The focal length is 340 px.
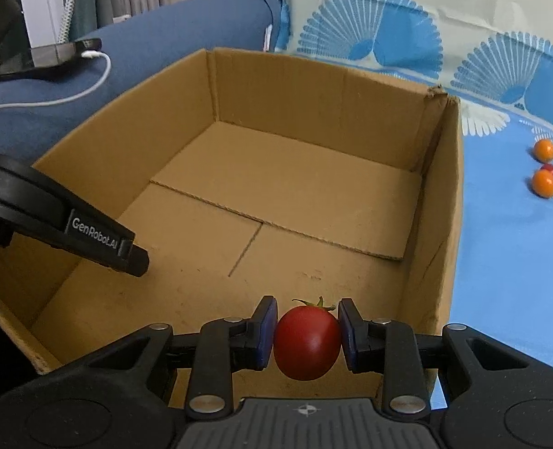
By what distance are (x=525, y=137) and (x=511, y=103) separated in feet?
0.297

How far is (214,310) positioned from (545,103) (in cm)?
63.6

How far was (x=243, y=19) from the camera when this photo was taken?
0.502m

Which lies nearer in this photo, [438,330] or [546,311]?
[438,330]

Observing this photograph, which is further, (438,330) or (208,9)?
(208,9)

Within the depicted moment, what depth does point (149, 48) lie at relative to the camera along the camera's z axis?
35.6 centimetres

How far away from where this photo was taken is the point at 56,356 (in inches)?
8.35

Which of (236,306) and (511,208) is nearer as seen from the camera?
(236,306)

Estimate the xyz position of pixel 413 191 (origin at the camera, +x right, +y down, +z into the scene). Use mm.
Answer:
(137, -33, 324)

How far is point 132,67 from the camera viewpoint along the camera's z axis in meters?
0.331

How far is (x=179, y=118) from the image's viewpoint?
1.167 feet

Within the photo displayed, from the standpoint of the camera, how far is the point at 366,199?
319mm

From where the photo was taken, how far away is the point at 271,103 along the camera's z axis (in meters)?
0.369

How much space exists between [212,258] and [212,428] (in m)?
0.233

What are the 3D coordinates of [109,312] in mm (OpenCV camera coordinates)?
(-134, 69, 241)

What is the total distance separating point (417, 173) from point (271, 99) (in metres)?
0.180

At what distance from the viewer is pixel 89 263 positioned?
0.272 metres
